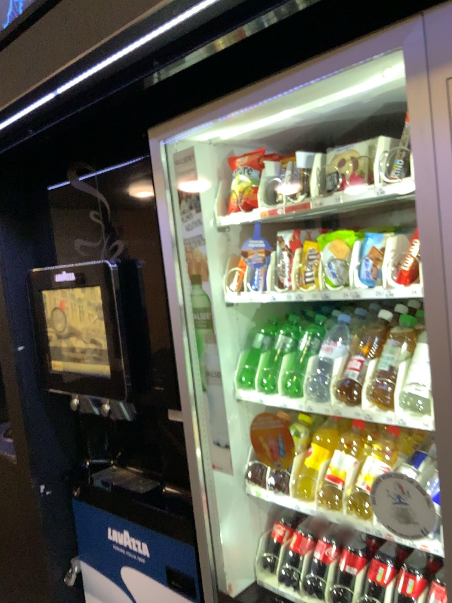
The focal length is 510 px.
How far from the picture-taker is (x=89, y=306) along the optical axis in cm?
157

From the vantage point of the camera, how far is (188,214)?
125cm

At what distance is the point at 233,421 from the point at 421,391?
55cm

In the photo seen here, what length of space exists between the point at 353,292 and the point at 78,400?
1.06m

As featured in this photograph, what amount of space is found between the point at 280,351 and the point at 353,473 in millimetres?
354

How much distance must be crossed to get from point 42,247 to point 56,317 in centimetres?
26

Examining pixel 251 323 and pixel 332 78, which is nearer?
pixel 332 78

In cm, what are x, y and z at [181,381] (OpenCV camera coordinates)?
(-12, 23, 134)

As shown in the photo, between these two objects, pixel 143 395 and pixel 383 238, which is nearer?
pixel 383 238

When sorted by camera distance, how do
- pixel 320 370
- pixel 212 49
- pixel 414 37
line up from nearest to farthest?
pixel 414 37
pixel 212 49
pixel 320 370

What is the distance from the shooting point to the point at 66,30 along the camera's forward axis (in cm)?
96

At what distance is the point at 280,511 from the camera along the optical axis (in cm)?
147

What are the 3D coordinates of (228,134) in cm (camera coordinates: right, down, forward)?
(1, -38, 121)

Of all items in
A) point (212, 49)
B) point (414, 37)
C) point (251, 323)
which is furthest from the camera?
point (251, 323)

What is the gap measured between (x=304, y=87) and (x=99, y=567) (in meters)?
1.67

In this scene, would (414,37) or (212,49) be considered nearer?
(414,37)

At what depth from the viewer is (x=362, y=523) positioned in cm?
118

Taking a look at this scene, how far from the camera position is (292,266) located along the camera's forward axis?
125cm

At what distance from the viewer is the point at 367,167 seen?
1086 millimetres

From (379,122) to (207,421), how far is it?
35.2 inches

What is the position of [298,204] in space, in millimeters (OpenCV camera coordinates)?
(175, -213, 1201)

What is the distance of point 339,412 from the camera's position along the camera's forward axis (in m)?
1.19

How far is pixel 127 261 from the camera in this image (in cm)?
145
